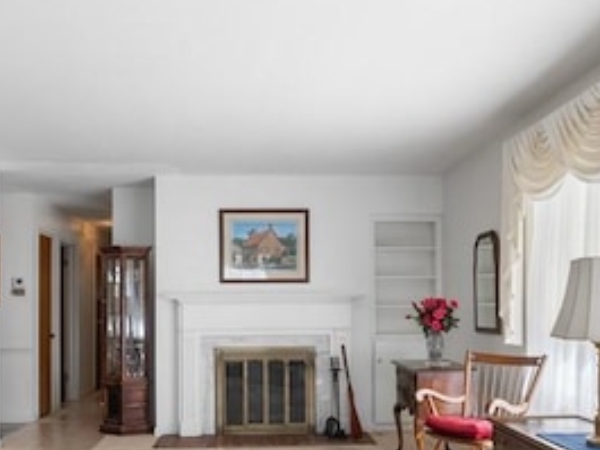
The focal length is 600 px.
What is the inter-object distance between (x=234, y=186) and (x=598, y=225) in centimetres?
342

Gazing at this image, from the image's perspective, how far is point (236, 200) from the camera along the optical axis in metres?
5.91

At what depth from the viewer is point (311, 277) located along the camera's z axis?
234 inches

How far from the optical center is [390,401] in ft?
19.3

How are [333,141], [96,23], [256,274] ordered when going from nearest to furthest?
1. [96,23]
2. [333,141]
3. [256,274]

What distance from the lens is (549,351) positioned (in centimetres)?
386

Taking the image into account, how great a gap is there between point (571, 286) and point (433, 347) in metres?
2.56

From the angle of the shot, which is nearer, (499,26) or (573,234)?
(499,26)

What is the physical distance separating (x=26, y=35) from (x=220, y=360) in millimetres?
3548

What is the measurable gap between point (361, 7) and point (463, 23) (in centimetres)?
50

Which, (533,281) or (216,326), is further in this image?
(216,326)

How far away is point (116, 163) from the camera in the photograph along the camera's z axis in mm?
5329

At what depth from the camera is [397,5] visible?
2671 mm

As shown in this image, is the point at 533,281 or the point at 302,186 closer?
the point at 533,281

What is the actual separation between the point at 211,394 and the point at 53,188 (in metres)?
2.71

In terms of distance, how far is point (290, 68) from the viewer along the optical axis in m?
3.33

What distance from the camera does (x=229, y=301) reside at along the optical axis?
223 inches

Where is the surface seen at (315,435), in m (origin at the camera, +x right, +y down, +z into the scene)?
(0.14, 2.02, 5.51)

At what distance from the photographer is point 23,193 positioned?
6366 millimetres

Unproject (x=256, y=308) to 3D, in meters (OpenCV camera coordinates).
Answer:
(-0.43, 0.83, 5.70)

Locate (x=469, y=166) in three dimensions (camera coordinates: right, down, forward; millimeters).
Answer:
(1455, -469, 5467)

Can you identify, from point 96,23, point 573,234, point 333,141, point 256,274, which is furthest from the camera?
point 256,274

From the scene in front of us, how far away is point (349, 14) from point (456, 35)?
56cm
